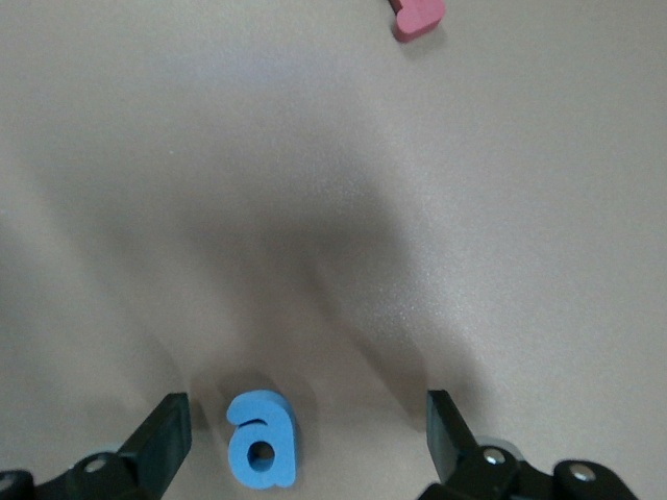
The camera's distance to the spot at pixel x=121, y=163 comes out to 14 cm.
Between the spot at pixel x=471, y=366 and the spot at pixel x=304, y=72, the distance is 12 cm.
Along the camera's viewing axis, the spot at pixel x=471, y=366 is 15 cm out.
The direct distance between the spot at pixel x=294, y=355 and the spot at pixel x=121, y=163 works out to 9 cm.
Relative to the camera, the spot at pixel x=304, y=72 sits at a depth of 14 cm.
In this image, the depth of the spot at pixel x=644, y=165 is roughly 15 cm.
The range from the camera to the spot at pixel x=368, y=264 is 15 cm.
The distance between the lens and the spot at pixel x=294, y=355 is 15 cm.
